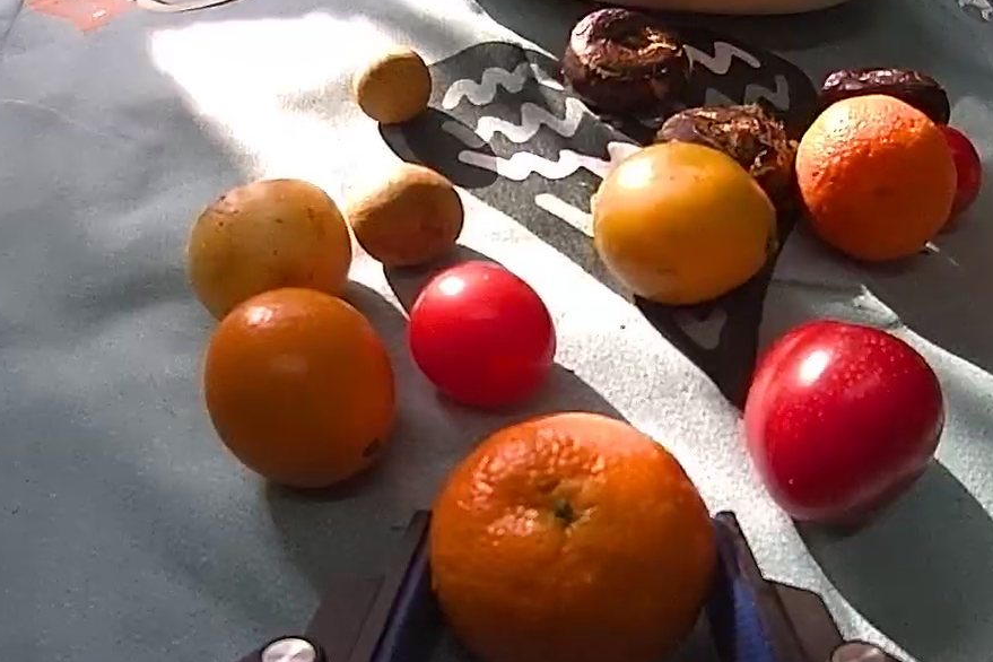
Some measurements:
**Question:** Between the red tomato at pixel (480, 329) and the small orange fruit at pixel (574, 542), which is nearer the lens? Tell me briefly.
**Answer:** Looks like the small orange fruit.

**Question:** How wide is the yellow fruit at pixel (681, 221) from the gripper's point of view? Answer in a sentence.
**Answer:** My estimate is 38mm.

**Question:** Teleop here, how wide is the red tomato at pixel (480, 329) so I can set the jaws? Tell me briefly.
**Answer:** 30mm wide.

